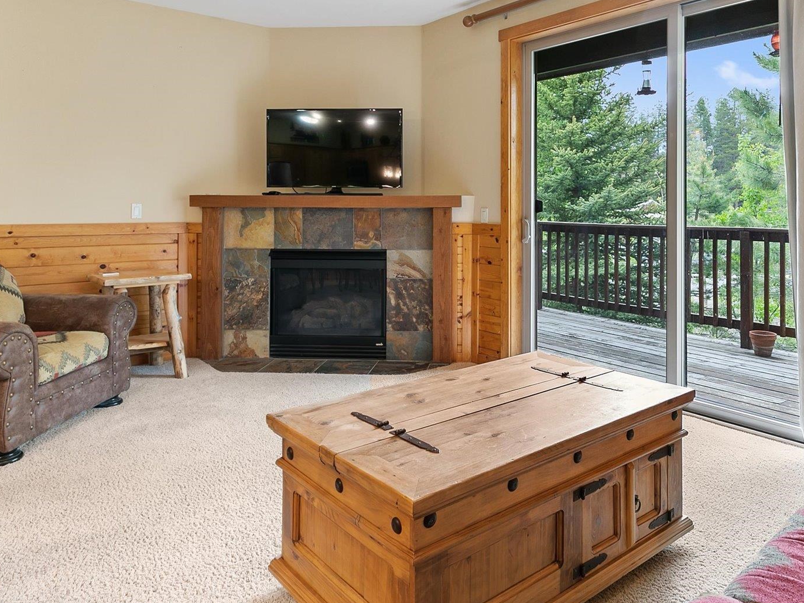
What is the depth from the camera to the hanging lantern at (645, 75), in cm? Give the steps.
Edge pixels: (642, 60), (647, 95)
Actual span parallel to the image plane ≈ 21.0 cm
Span in pixels = √((647 - 642)² + (95 - 60)²) = 35 px
Focal length ≈ 600 px
Depth = focal length · actual span / span in pixels = 600 · 21.0 / 35 = 360.0 cm
